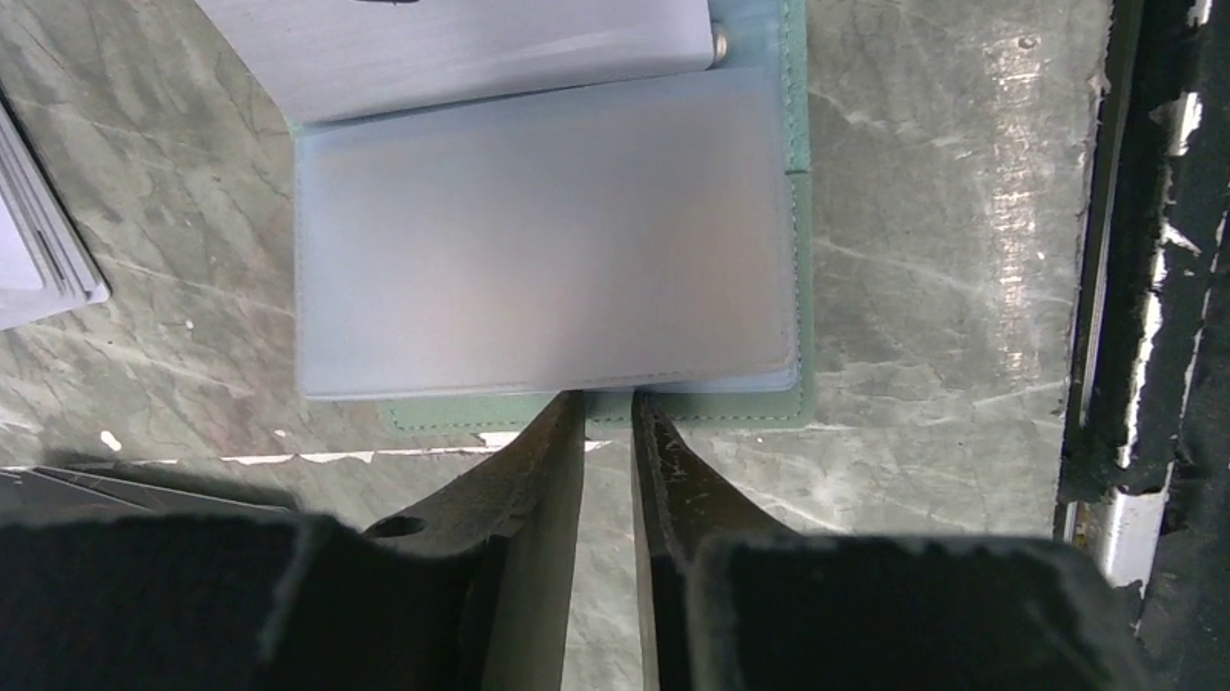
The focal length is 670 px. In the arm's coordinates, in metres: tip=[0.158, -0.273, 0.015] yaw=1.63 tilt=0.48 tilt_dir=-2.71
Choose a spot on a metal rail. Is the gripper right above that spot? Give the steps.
Metal rail: at (1107, 261)
Going straight down, the gripper lands at: (608, 404)
Error right in the image ≈ 0.095 m
Error up in the image ≈ 0.039 m
Image right, in the arm's axes = (cos(yaw), sin(yaw)) = (cos(1.63), sin(1.63)) = (-0.059, 0.998)
Image up, in the arm's axes = (-sin(yaw), cos(yaw)) = (-0.998, -0.059)
Move = error right × image right + error up × image up = 0.095 × (-0.059, 0.998) + 0.039 × (-0.998, -0.059) = (-0.045, 0.093) m
Target = tip + move = (0.158, -0.273) + (-0.045, 0.093) = (0.113, -0.180) m
Distance to move = √((-0.045)² + 0.093²) = 0.103 m
Lined up (within 0.02 m)? 0.103 ≥ 0.02, so no
